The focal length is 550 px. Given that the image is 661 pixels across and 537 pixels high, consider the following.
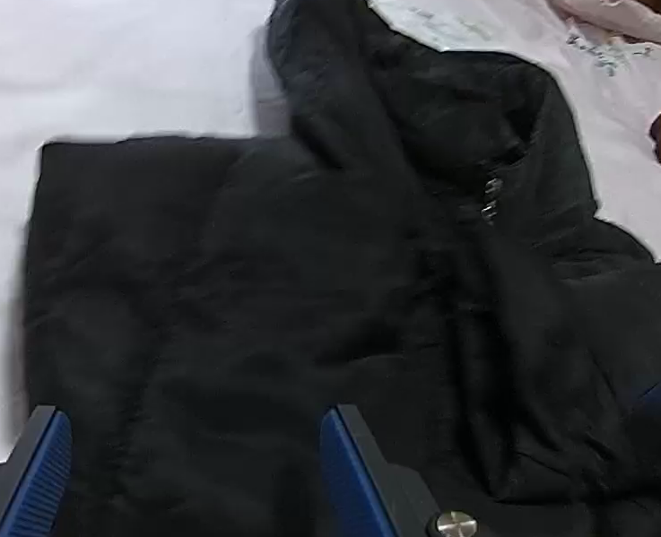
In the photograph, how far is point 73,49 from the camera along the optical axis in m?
0.306

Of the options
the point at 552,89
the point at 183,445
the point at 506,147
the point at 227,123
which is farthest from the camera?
the point at 552,89

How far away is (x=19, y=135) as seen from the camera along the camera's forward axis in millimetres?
236

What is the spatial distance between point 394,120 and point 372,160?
49 mm

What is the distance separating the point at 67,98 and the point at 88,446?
22.0cm

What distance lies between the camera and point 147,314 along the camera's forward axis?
15.2cm

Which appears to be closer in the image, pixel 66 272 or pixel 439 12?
pixel 66 272

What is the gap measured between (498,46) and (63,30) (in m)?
0.685

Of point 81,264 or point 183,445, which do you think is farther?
point 81,264

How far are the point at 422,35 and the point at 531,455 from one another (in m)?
0.593

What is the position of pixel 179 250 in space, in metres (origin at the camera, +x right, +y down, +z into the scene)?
(-0.046, -0.006, 0.166)

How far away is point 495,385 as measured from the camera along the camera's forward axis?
0.184 m

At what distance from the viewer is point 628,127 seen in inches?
32.85

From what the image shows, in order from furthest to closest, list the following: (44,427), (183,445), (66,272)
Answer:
(66,272)
(183,445)
(44,427)

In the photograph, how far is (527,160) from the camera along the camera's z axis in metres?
0.363

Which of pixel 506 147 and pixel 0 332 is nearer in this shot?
pixel 0 332

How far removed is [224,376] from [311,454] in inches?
1.26

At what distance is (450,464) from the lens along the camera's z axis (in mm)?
170

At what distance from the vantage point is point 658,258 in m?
0.491

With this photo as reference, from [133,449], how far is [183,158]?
106mm

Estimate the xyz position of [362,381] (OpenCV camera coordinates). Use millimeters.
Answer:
(11, 34, 166)

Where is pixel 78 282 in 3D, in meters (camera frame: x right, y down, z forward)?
(-0.074, 0.004, 0.152)

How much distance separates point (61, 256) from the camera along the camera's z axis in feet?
0.510
